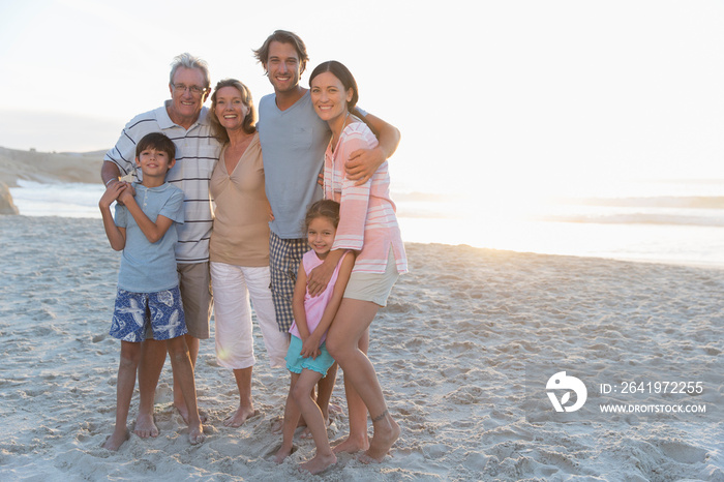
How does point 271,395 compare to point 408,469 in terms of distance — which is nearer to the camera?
point 408,469

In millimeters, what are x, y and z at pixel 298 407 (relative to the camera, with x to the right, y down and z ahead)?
(-283, 739, 2322)

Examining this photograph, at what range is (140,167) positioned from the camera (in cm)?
257

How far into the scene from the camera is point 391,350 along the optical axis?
403cm

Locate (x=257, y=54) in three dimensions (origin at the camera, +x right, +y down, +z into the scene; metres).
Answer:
(-0.51, -0.91, 2.55)

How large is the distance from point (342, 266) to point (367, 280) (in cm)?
12

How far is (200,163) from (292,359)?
1101mm

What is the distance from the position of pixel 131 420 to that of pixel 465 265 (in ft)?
17.2

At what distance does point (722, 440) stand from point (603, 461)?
74 cm

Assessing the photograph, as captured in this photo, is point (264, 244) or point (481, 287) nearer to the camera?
point (264, 244)

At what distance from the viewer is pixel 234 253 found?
269 cm

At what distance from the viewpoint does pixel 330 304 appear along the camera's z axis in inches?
87.3

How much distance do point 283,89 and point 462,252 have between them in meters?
6.35

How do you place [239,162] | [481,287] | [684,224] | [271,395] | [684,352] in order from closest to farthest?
[239,162] → [271,395] → [684,352] → [481,287] → [684,224]

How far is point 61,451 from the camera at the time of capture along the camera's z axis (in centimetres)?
242

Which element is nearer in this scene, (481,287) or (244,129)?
(244,129)

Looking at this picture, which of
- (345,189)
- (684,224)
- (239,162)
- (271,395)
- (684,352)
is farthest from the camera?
(684,224)

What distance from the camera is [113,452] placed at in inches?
95.7

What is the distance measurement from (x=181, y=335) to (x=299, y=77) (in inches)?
55.2

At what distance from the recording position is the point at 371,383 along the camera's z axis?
228cm

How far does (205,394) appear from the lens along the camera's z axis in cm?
323

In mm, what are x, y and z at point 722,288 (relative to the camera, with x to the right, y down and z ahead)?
(4195, 548, 6070)

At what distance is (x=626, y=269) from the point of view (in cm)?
712
